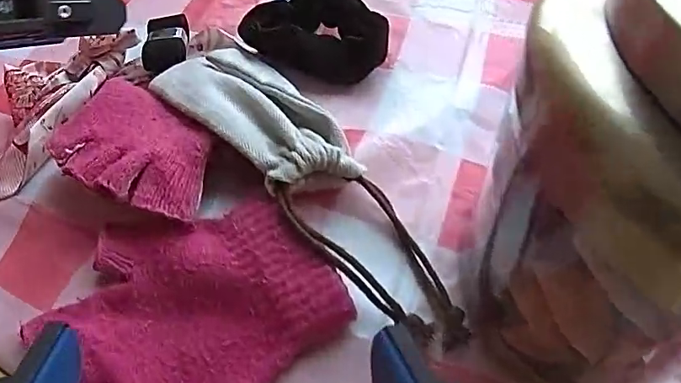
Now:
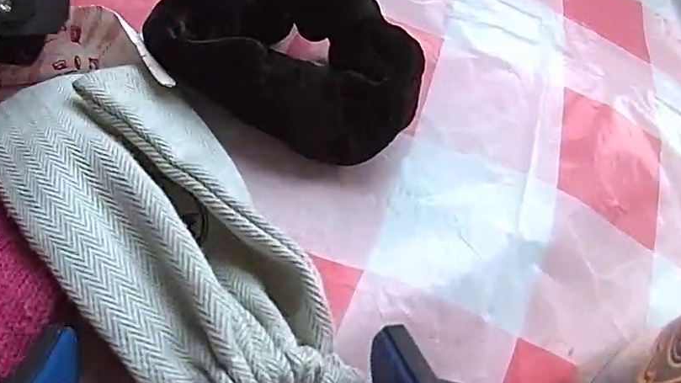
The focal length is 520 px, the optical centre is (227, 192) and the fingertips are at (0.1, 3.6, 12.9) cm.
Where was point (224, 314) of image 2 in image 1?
[292, 131]
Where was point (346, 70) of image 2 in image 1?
[346, 36]
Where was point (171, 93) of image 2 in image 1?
[255, 57]
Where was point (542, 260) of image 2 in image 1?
[471, 118]
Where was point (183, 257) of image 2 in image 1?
[270, 112]
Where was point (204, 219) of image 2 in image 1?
[279, 102]
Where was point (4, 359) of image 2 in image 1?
[187, 169]
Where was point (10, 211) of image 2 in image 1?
[183, 109]
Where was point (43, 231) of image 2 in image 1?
[202, 112]
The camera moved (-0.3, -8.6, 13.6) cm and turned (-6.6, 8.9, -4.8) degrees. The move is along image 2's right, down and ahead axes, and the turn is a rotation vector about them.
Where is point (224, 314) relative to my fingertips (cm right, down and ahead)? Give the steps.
Match in image 1: (292, 131)
Lens distortion: small
Without the rotation = (292, 131) rotated by (6.6, -8.9, 4.8) degrees = (219, 72)
Parallax in y = 72 - 314 = -242 px
Pixels from centre = 72 - 192 = -120 px
Depth = (focal length * move down - pixels from centre * move ahead) / parallax = (520 * (-8.6) - (-120) * 13.6) / (-242) = (-4472 - (-1632)) / (-242) = -2840 / (-242) = 11.7 cm
Right of the camera = (x - centre x) * depth / focal length = (224 - 227) * 11.7 / 520 = -0.1 cm
Down from the camera = (y - centre y) * depth / focal length = (314 - 192) * 11.7 / 520 = 2.7 cm
Offset = (right, down, depth) - fingertips = (-0.1, 2.7, 11.7) - (0.1, 3.6, 12.9) = (-0.2, -0.9, -1.2) cm
Would closing now pinch that exact spot? maybe
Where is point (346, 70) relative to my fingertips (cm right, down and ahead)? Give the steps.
Match in image 1: (346, 36)
Lens distortion: too large to triangulate
Depth by eye ≈ 16.1 cm
Right of the camera ≈ 3.8 cm
Down from the camera ≈ -3.9 cm
Offset = (right, down, depth) - fingertips = (3.8, -3.9, 16.1) - (0.1, 3.6, 12.9) = (3.7, -7.5, 3.2) cm
Would closing now pinch that exact spot? no
